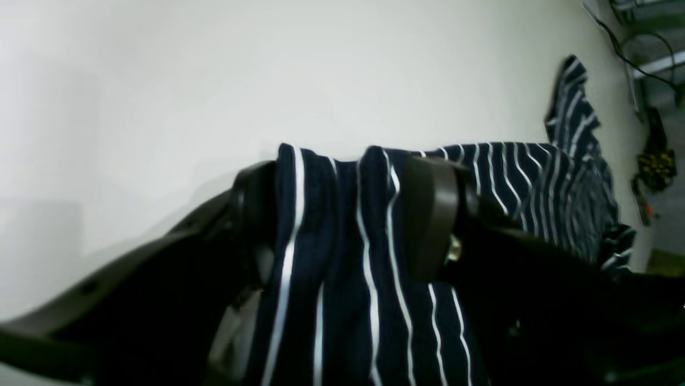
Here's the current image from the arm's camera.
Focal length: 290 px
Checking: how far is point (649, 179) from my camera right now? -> 90.5 cm.
